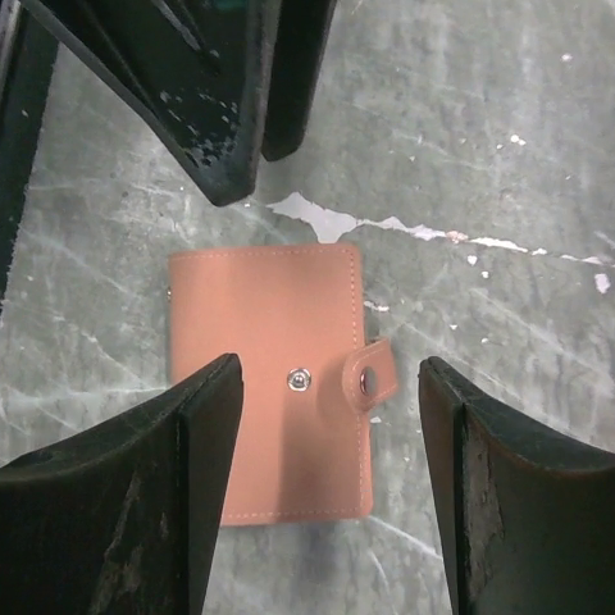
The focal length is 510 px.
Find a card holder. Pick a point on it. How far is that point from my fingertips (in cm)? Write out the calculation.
Where the fingertips would meet: pixel (338, 360), depth: about 14.9 cm
Card holder: pixel (281, 306), depth: about 19.5 cm
Forward = object depth - fingertip depth = 19.5 - 14.9 = 4.6 cm
Right of the fingertips: about -2.3 cm
Down from the fingertips: about -1.6 cm
Distance = sqrt(forward^2 + right^2 + down^2) = sqrt(4.6^2 + (-2.3)^2 + (-1.6)^2) = 5.4 cm
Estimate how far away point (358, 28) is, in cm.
22.7
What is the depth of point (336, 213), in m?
0.22
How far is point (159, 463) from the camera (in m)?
0.07
